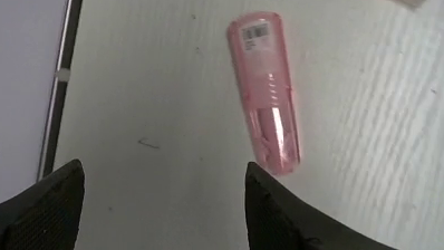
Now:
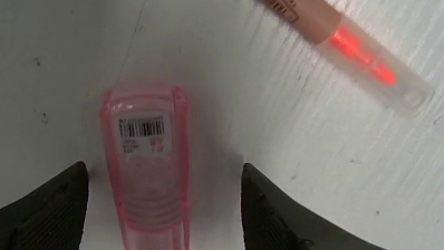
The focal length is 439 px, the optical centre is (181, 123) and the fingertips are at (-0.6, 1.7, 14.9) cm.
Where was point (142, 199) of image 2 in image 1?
[260, 81]
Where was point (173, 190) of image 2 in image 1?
[280, 74]
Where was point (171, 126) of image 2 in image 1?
[273, 29]
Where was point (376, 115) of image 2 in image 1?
[404, 12]
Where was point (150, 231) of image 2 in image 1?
[267, 107]
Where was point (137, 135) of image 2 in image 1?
[253, 37]
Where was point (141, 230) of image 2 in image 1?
[260, 106]
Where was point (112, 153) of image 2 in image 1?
[239, 53]
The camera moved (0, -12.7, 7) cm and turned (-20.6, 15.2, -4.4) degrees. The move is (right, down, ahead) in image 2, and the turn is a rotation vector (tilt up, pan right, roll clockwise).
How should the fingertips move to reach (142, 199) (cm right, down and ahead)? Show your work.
In image 1: (260, 81)
Lens distortion: small
Without the rotation = (260, 81) rotated by (20.6, -15.2, 4.4) degrees = (153, -88)
Disparity in y = -88 - 199 = -287 px
Pixels from centre = -88 - 123 = -211 px
Depth = (focal length × move down - pixels from centre × move ahead) / disparity = (439 × (-12.7) - (-211) × 7) / (-287) = (-5575.3 - (-1477)) / (-287) = -4098.3 / (-287) = 14.3 cm
Right of the camera = (x - centre x) × depth / focal length = (142 - 181) × 14.3 / 439 = -1.3 cm
Down from the camera = (y - centre y) × depth / focal length = (199 - 123) × 14.3 / 439 = 2.5 cm
Offset = (right, down, depth) - fingertips = (-1.3, 2.5, 14.3) - (-0.6, 1.7, 14.9) = (-0.7, 0.8, -0.6) cm
Between the fingers? yes
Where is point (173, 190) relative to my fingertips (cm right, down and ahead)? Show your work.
In image 1: (280, 74)
Lens distortion: small
Without the rotation = (280, 74) rotated by (20.6, -15.2, 4.4) degrees = (175, -93)
Disparity in y = -93 - 190 = -283 px
Pixels from centre = -93 - 123 = -216 px
Depth = (focal length × move down - pixels from centre × move ahead) / disparity = (439 × (-12.7) - (-216) × 7) / (-283) = (-5575.3 - (-1512)) / (-283) = -4063.3 / (-283) = 14.4 cm
Right of the camera = (x - centre x) × depth / focal length = (173 - 181) × 14.4 / 439 = -0.3 cm
Down from the camera = (y - centre y) × depth / focal length = (190 - 123) × 14.4 / 439 = 2.2 cm
Offset = (right, down, depth) - fingertips = (-0.3, 2.2, 14.4) - (-0.6, 1.7, 14.9) = (0.3, 0.5, -0.5) cm
Between the fingers? yes
